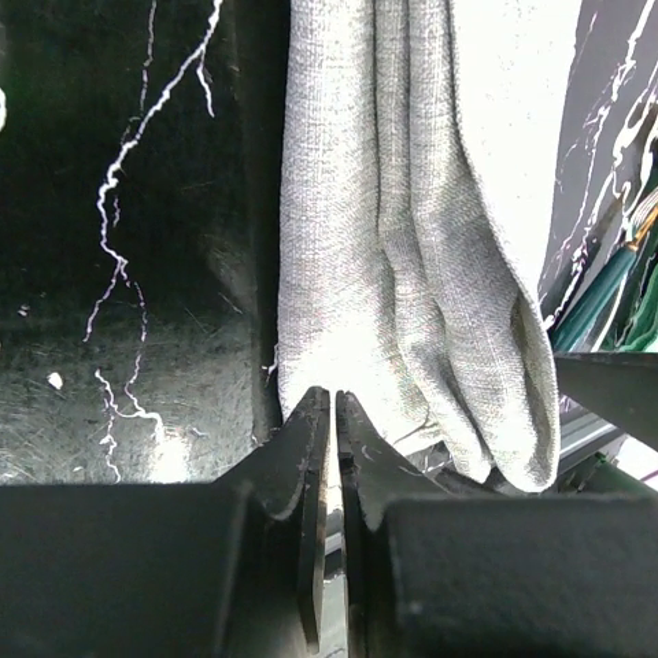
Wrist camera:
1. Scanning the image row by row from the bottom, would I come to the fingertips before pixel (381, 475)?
No.
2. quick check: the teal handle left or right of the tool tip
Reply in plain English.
Measured against the claw, the teal handle lies right.
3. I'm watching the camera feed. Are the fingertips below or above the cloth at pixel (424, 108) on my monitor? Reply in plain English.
In the image, the fingertips are below the cloth at pixel (424, 108).
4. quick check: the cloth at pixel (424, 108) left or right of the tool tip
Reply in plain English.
Measured against the claw, the cloth at pixel (424, 108) lies right.
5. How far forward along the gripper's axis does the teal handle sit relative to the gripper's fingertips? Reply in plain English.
The remaining forward travel before the fingers are even with the teal handle is 12.0 cm.
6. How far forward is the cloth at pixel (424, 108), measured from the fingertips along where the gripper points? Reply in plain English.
Depth-wise, along the approach, the cloth at pixel (424, 108) lies in front of the fingers by 3.9 cm.
